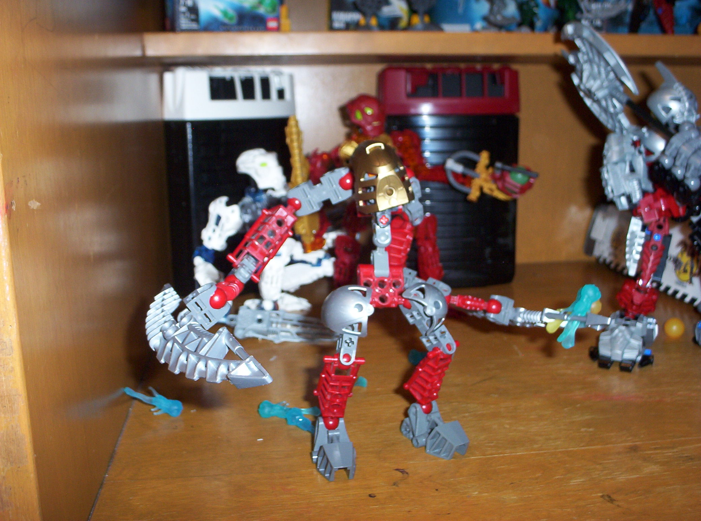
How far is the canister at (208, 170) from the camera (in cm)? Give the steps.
Edges: (187, 66), (187, 293)
Real size ≈ 23.9 cm
Size in the image = 293 - 66 = 227 px
Focal length ≈ 730 px
Depth = focal length · real size / size in the image = 730 · 23.9 / 227 = 76.9 cm
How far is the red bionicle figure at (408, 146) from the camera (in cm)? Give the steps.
Edges: (353, 97), (352, 280)
Real size ≈ 18.5 cm
Size in the image = √((353 - 352)² + (280 - 97)²) = 183 px
Depth = focal length · real size / size in the image = 730 · 18.5 / 183 = 73.8 cm
